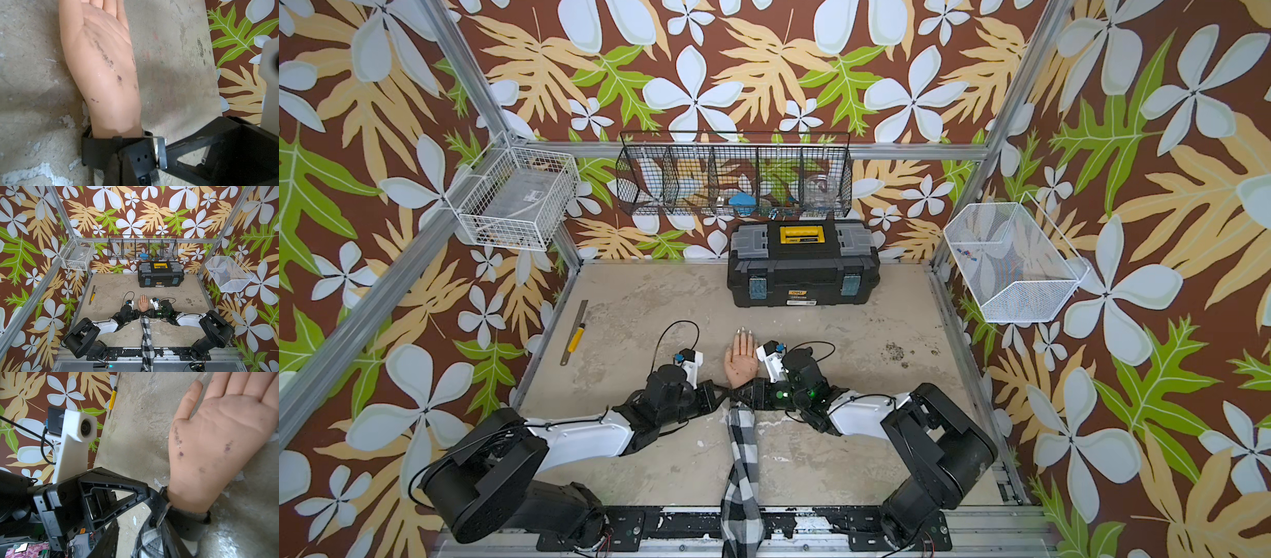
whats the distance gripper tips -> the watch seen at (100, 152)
2.6 centimetres
